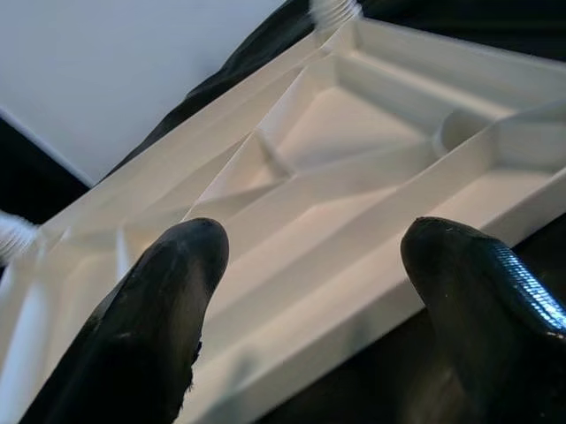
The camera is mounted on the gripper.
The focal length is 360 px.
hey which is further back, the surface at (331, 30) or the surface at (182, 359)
The surface at (331, 30)
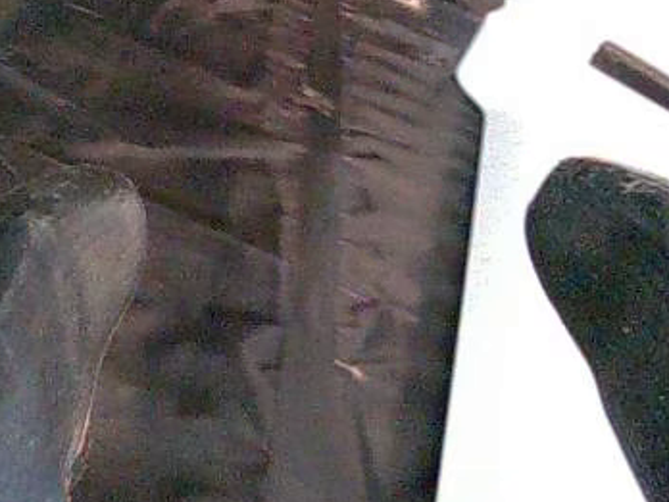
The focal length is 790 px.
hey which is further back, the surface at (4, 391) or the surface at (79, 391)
The surface at (79, 391)
